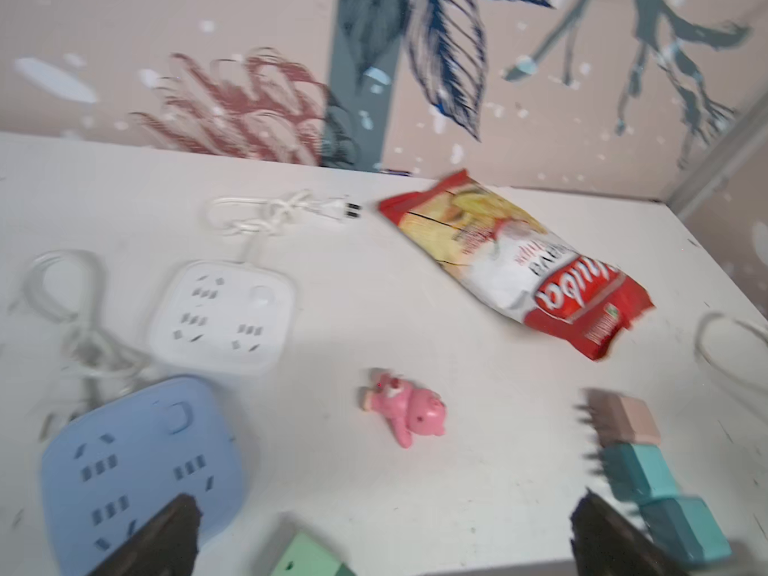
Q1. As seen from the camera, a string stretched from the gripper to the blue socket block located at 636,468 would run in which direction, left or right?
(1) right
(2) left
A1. 1

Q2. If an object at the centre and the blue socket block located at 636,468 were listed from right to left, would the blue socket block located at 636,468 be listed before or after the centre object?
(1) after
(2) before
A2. 2

